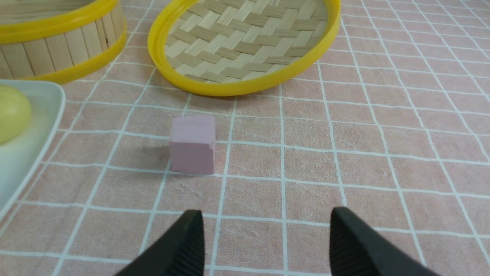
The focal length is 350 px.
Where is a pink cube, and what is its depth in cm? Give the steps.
Position in the image: (193, 129)
Edges: (192, 115), (192, 173)
Size in the image = 173 - 115 = 58 px
Actual size ~ 4.7 cm
Depth = focal length * actual size / size in the image = 350 * 4.7 / 58 = 28.4 cm
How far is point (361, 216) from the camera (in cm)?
26.4
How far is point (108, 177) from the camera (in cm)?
27.8
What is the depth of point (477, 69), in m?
0.44
